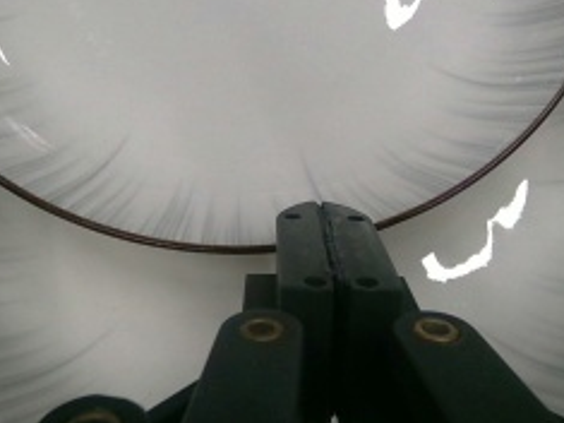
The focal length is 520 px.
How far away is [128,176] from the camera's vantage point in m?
0.141

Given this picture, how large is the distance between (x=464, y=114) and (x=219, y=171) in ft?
0.222

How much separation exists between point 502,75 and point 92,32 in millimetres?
114

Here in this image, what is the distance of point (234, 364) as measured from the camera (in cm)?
6.3

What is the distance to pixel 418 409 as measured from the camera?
0.060 meters

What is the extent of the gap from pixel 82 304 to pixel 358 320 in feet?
0.292

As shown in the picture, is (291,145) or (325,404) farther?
(291,145)

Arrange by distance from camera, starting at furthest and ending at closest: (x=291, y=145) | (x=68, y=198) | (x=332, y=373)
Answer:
(x=291, y=145), (x=68, y=198), (x=332, y=373)

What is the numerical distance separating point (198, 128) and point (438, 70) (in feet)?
0.230

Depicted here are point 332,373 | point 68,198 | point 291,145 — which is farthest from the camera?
point 291,145

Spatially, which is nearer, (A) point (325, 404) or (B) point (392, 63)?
(A) point (325, 404)

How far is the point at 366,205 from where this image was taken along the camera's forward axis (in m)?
0.134

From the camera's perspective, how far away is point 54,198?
12.7 centimetres

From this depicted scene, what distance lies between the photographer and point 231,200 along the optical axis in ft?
0.469

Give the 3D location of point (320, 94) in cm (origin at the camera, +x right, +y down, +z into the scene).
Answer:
(1.1, -3.4, 15.5)

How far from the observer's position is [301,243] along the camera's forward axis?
0.292 feet

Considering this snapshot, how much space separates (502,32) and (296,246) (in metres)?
0.095

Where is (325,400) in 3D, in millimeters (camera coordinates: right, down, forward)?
(7, 29, 80)

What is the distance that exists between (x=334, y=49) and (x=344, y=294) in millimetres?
103

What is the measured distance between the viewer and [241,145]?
15.1 cm

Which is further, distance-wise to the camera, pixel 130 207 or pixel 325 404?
pixel 130 207

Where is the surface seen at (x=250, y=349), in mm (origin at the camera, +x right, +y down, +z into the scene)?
(-4, 18, 66)

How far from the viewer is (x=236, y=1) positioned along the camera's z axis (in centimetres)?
16.0
